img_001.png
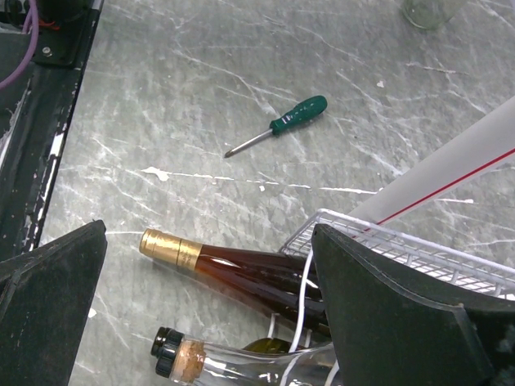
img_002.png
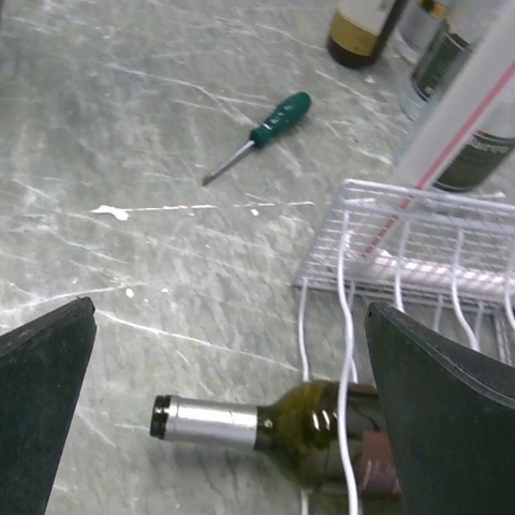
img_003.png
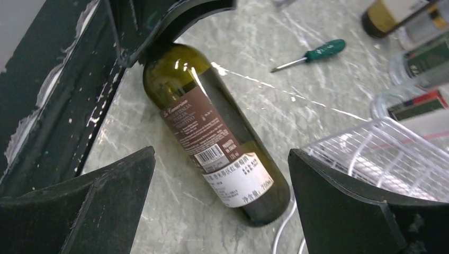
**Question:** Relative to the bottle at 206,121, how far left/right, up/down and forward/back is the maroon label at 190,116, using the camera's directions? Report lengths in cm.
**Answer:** 1.5 to the left, 0.5 up and 0.1 back

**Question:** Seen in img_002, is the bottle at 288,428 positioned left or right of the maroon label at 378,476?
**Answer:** left

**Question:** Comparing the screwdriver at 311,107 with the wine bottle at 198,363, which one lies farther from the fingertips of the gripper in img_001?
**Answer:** screwdriver

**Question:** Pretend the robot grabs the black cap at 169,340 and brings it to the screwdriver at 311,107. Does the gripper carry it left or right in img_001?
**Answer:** right

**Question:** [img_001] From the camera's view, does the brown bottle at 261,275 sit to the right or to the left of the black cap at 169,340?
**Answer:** right

